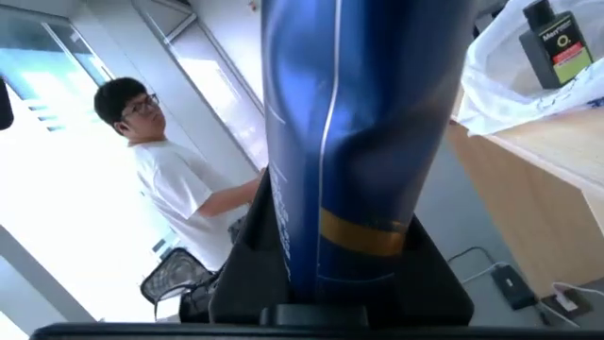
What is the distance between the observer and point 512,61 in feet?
1.914

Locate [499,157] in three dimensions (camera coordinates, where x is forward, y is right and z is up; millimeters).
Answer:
(1085, 699, 45)

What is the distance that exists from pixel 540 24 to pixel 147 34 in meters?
3.065

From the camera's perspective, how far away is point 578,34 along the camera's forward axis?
464 mm

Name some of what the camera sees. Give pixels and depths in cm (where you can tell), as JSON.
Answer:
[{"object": "white bag", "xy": [499, 90], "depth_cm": 53.9}, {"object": "blue tube", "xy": [359, 112]}, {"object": "counter", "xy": [557, 142], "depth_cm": 38.0}, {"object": "dark bottle", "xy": [554, 42], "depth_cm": 46.8}]

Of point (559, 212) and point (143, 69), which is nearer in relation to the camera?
point (559, 212)

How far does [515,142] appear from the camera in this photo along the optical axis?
0.439m

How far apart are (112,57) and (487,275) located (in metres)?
3.285

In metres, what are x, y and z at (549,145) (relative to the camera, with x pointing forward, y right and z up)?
(0.385, 0.311, 0.030)

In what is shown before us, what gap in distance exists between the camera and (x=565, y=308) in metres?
1.102

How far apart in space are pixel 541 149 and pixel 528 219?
963 millimetres

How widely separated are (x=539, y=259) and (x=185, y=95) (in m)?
2.808

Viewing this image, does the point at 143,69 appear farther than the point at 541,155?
Yes

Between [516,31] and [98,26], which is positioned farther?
[98,26]

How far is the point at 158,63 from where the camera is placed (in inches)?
110.89

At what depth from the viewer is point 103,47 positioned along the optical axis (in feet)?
9.135

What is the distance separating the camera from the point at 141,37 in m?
2.783

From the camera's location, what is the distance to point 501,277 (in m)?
1.350
